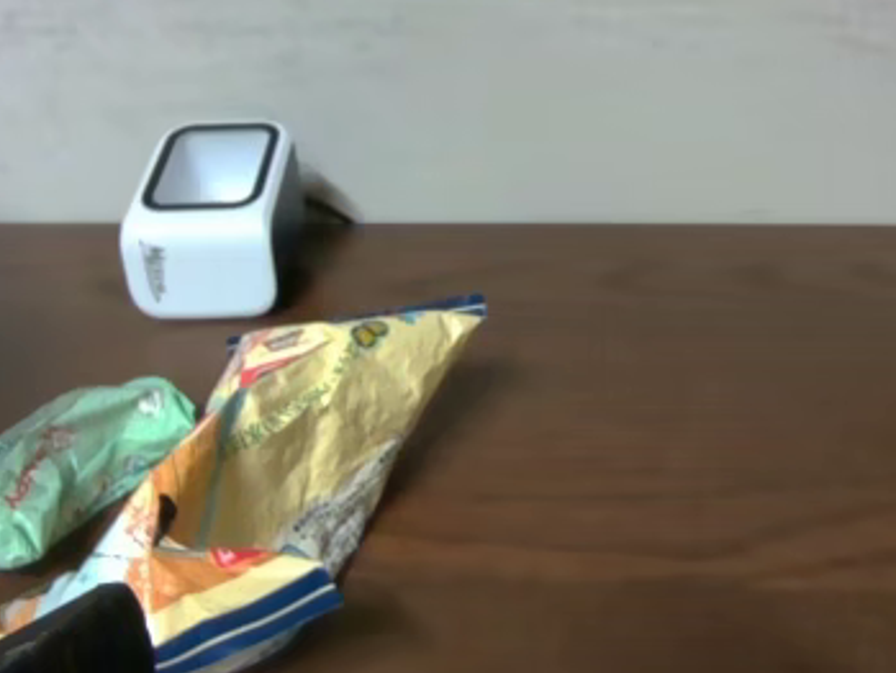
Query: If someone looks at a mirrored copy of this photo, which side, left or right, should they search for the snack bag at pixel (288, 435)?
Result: right
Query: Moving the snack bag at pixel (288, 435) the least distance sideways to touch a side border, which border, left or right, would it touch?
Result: left
